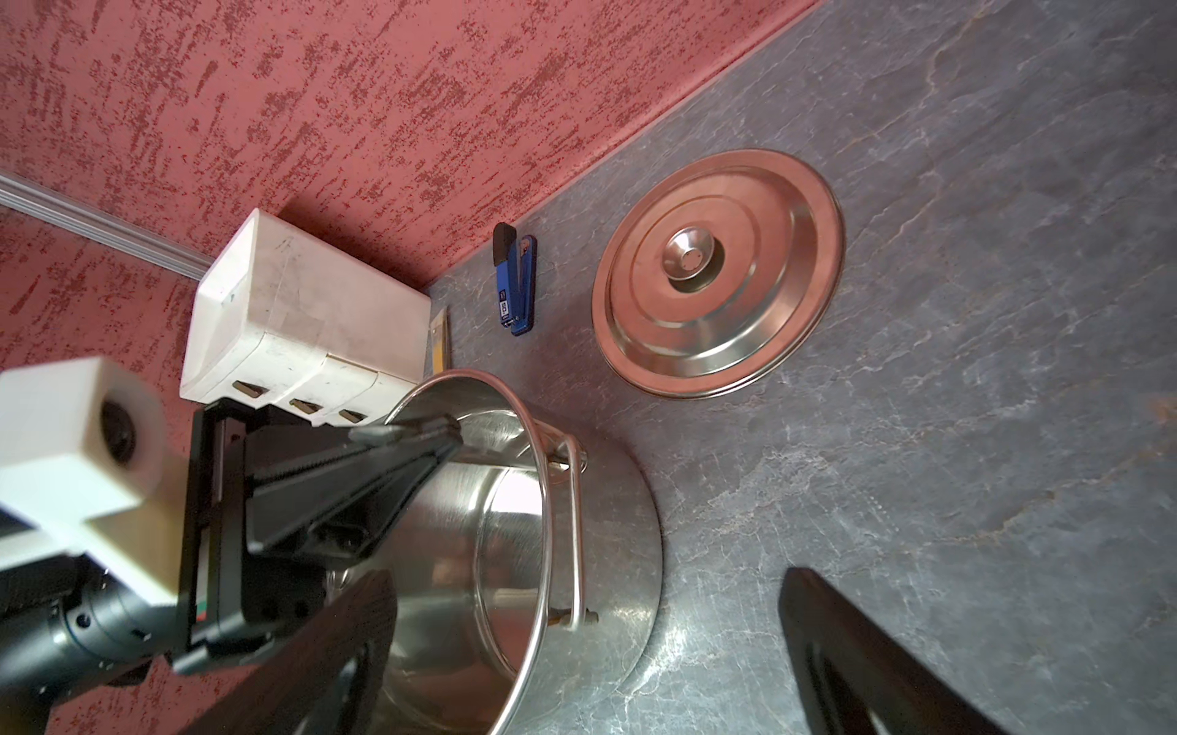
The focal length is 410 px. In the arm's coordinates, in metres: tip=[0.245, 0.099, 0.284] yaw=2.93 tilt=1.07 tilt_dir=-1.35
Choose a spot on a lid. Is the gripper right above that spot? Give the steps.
Lid: pixel (721, 264)
Where the gripper would land: (820, 583)
Gap right in the image ~ -0.026 m
Gap up in the image ~ 0.257 m
Image right, in the arm's axes = (cos(yaw), sin(yaw)) = (cos(2.93), sin(2.93)) = (-0.978, 0.210)
Image up, in the arm's axes = (-sin(yaw), cos(yaw)) = (-0.210, -0.978)
Move = gap right * image right + gap up * image up = -0.026 * (-0.978, 0.210) + 0.257 * (-0.210, -0.978) = (-0.029, -0.257) m
Target = tip + move = (0.245, 0.099) + (-0.029, -0.257) = (0.216, -0.158) m
Length of the move = sqrt((-0.029)**2 + (-0.257)**2) = 0.259 m
Lined up (within 0.02 m)? 0.259 >= 0.02, so no
